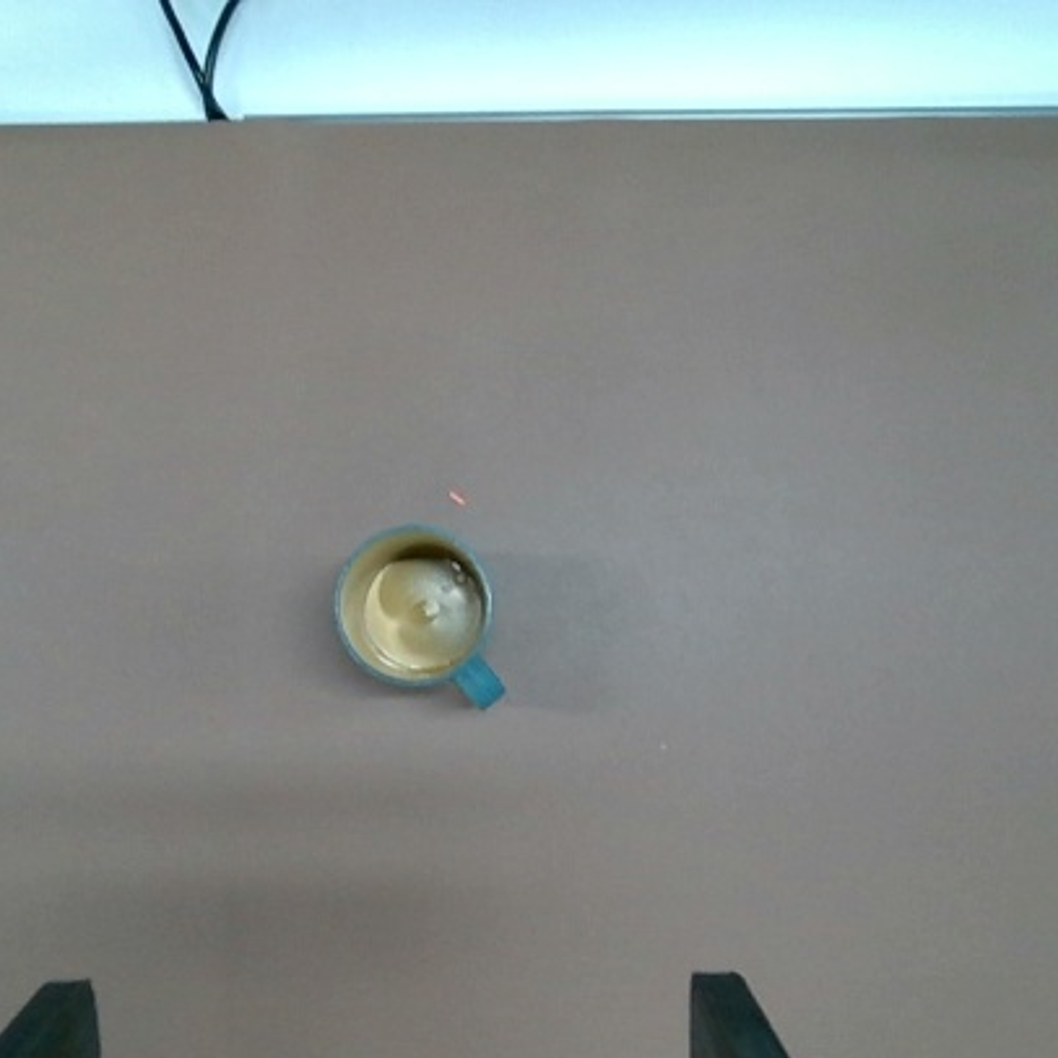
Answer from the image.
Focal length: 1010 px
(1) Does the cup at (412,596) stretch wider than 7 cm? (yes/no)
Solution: yes
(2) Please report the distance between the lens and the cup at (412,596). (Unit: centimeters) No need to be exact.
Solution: ~61 cm
